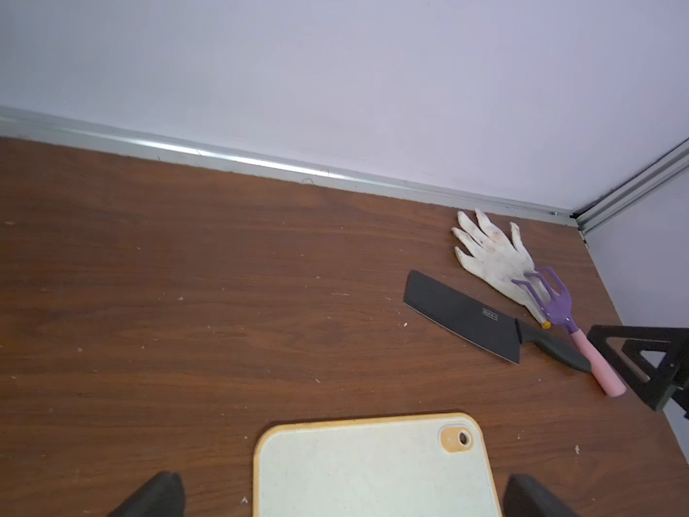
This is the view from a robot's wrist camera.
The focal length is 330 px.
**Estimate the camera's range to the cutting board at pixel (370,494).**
Its depth is about 12.3 inches.

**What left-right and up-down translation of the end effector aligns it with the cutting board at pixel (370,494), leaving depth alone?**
1.0 inches to the right and 8.4 inches down to line up with the cutting board at pixel (370,494).

